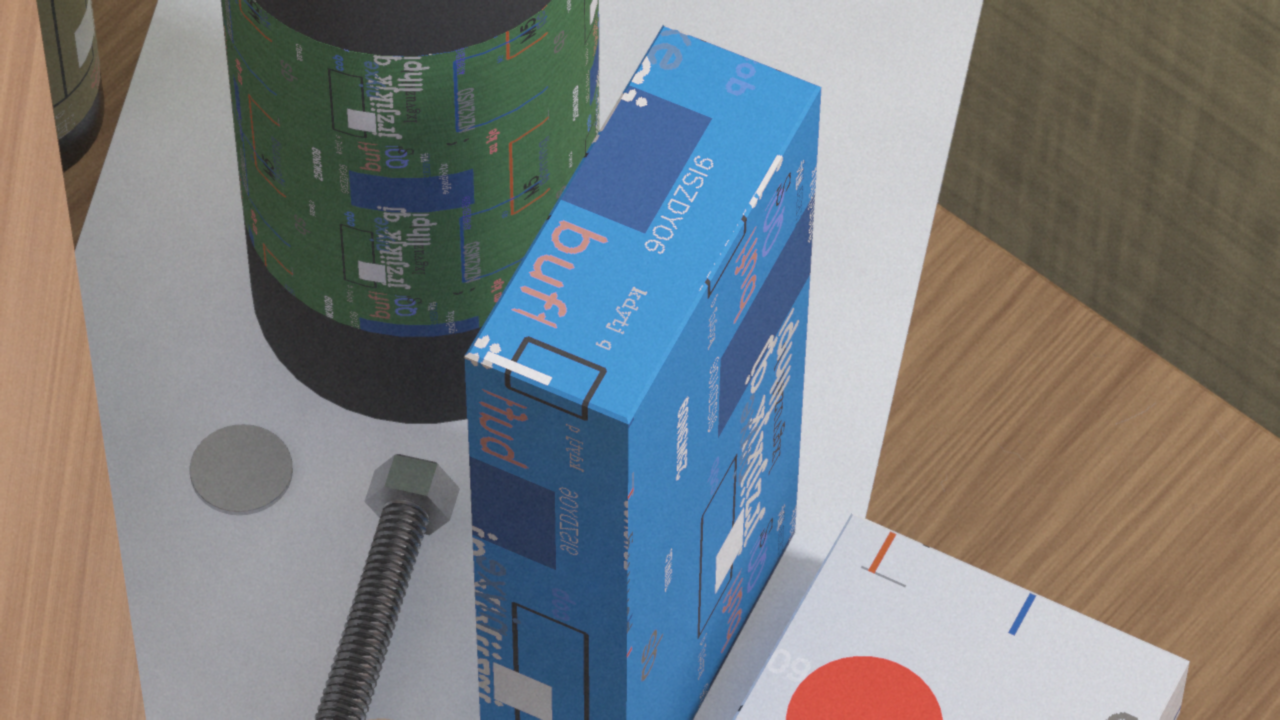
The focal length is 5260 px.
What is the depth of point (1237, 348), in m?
1.712
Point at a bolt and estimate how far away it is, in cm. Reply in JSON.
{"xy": [385, 577], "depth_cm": 126.1}
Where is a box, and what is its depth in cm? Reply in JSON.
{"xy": [646, 397], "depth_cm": 108.6}
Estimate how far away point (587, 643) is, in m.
1.166
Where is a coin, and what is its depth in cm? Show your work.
Pixel: (241, 469)
Edges: (190, 469), (292, 469)
Span in pixels = 292 − 190 = 102 px
True span ≈ 2.5 cm
Depth = focal length × true span / span in pixels = 5260 × 2.5 / 102 = 128.9 cm
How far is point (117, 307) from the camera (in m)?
1.320
